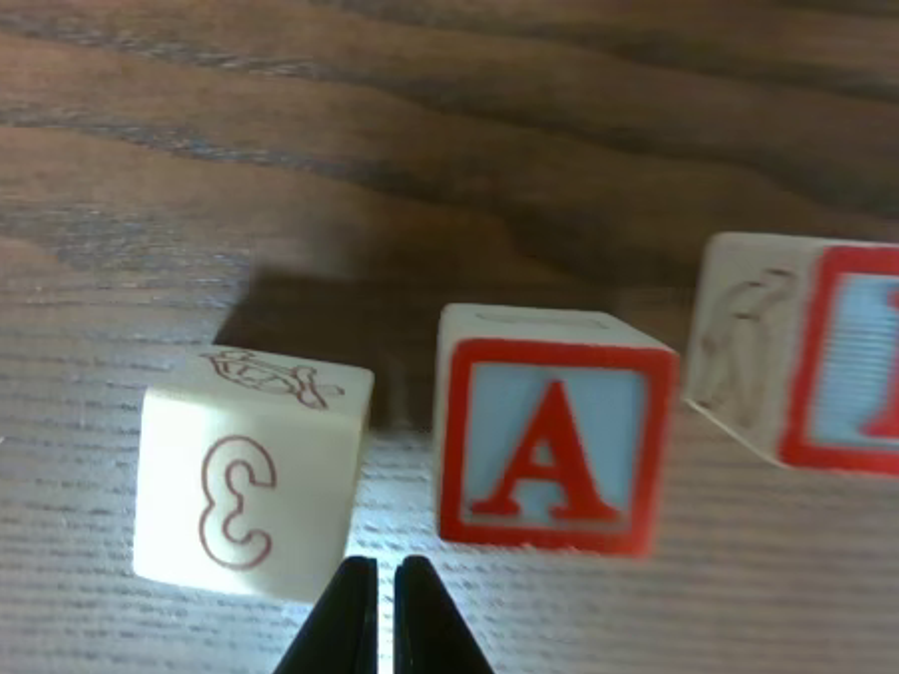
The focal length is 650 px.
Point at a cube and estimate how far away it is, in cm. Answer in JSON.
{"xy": [848, 357], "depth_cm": 8.2}
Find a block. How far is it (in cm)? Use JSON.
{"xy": [254, 415], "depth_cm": 8.7}
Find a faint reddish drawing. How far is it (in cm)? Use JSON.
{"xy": [242, 367], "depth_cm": 10.2}
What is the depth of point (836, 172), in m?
0.105
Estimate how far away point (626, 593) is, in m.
0.124
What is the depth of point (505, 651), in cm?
12.8
